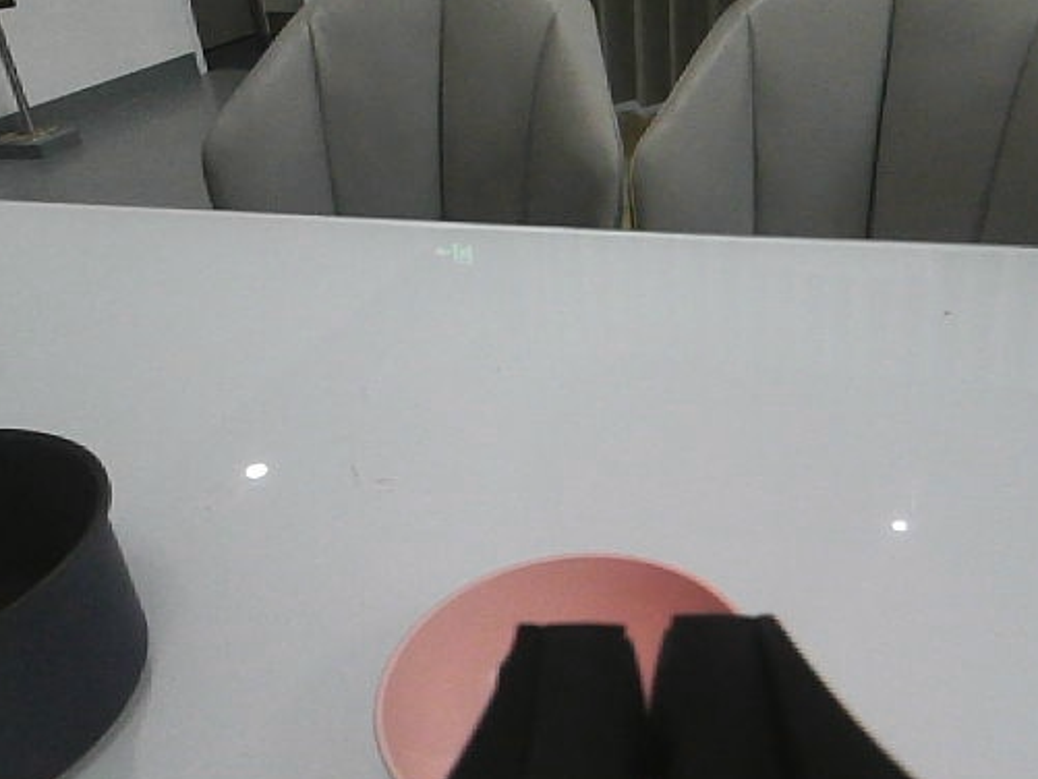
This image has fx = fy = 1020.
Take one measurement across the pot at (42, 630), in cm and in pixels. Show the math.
Real size ≈ 14.7 cm
Opposite edges: (56, 436), (56, 777)
Apparent size = 777 - 436 = 341 px
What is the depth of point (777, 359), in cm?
67.4
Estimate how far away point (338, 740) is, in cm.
41.3
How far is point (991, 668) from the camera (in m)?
0.431
